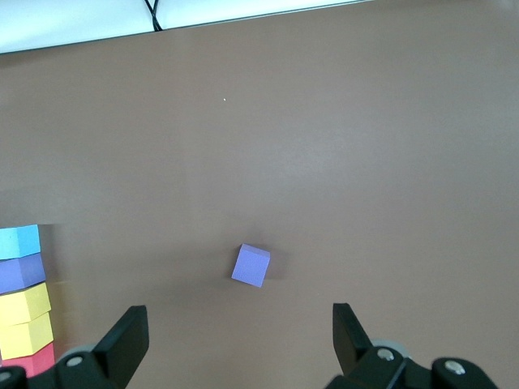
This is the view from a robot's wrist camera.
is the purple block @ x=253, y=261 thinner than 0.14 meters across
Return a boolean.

True

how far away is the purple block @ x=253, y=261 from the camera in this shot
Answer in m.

About 0.60 meters.

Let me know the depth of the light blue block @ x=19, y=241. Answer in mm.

About 609 millimeters.

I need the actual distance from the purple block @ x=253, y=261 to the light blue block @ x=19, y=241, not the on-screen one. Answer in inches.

About 18 inches.

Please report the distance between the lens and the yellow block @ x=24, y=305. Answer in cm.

About 60 centimeters.

